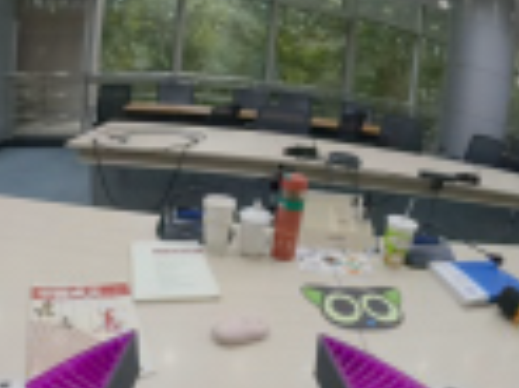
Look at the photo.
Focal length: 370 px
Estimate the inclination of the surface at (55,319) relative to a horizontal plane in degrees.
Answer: approx. 2°
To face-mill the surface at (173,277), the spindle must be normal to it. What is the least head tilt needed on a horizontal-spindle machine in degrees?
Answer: approx. 88°
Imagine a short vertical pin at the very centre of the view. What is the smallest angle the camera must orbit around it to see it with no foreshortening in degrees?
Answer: approx. 18°
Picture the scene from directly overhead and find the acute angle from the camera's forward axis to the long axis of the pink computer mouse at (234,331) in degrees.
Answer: approx. 73°
